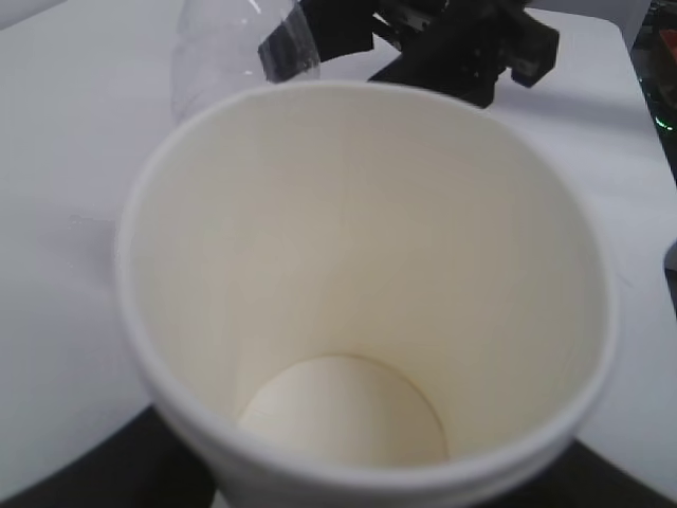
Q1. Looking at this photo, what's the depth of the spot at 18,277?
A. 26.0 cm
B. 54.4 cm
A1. A.

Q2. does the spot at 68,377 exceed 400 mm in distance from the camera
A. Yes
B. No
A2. B.

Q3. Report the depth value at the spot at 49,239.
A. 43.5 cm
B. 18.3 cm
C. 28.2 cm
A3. C.

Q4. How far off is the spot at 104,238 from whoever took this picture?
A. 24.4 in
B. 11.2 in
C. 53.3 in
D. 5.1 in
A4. B.

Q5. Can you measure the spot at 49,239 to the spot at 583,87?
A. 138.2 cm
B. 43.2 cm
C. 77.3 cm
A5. B.

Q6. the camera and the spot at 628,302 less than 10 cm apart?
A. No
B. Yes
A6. A.

